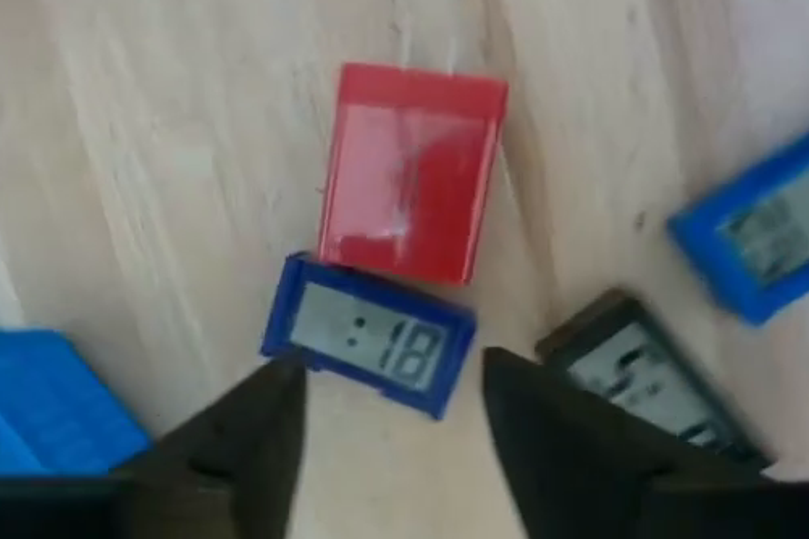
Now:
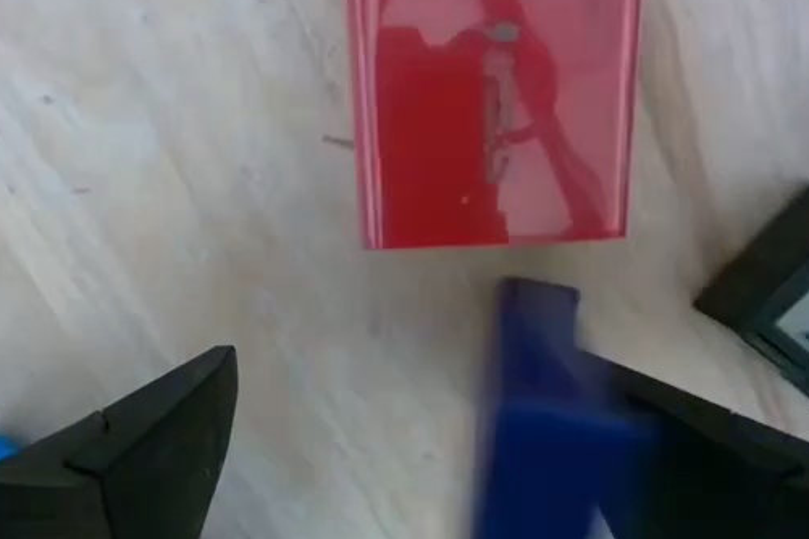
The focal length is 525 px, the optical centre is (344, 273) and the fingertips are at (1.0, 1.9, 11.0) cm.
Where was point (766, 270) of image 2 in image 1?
[570, 329]
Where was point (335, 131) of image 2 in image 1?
[323, 184]
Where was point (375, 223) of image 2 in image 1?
[323, 243]
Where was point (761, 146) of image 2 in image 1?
[590, 255]
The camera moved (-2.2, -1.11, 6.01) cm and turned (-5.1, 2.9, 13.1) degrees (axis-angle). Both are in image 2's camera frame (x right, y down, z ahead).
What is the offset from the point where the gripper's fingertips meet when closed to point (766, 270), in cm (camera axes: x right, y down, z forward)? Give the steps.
In image 1: (570, 329)
Lens distortion: small
With the camera's turn undone = (570, 329) rotated by (5.1, -2.9, -13.1) degrees = (540, 233)
Shift in x = 540 − 766 = -226 px
Pixels from centre = 540 − 344 = 196 px
Depth = (focal length × move right − pixels from centre × move ahead) / shift = (525 × (-2.2) − 196 × 6.01) / (-226) = (-1155 − 1177.96) / (-226) = -2332.96 / (-226) = 10.3 cm
Right of the camera = (x − centre x) × depth / focal length = (766 − 344) × 10.3 / 525 = 8.3 cm
Down from the camera = (y − centre y) × depth / focal length = (270 − 273) × 10.3 / 525 = -0.1 cm
From the fingertips = (right, down, depth) − fingertips = (8.3, -0.1, 10.3) − (1.0, 1.9, 11.0) = (7.3, -2.0, -0.7) cm
Would closing now pinch that exact spot? no
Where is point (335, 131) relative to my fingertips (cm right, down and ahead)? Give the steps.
In image 1: (323, 184)
Lens distortion: small
With the camera's turn undone = (323, 184) rotated by (5.1, -2.9, -13.1) degrees = (270, 145)
Shift in x = 270 − 335 = -65 px
Pixels from centre = 270 − 344 = -74 px
Depth = (focal length × move right − pixels from centre × move ahead) / shift = (525 × (-2.2) − (-74) × 6.01) / (-65) = (-1155 − (-444.74)) / (-65) = -710.26 / (-65) = 10.9 cm
Right of the camera = (x − centre x) × depth / focal length = (335 − 344) × 10.9 / 525 = -0.2 cm
Down from the camera = (y − centre y) × depth / focal length = (131 − 273) × 10.9 / 525 = -2.9 cm
From the fingertips = (right, down, depth) − fingertips = (-0.2, -2.9, 10.9) − (1.0, 1.9, 11.0) = (-1.2, -4.8, -0.1) cm
Would closing now pinch that exact spot? no
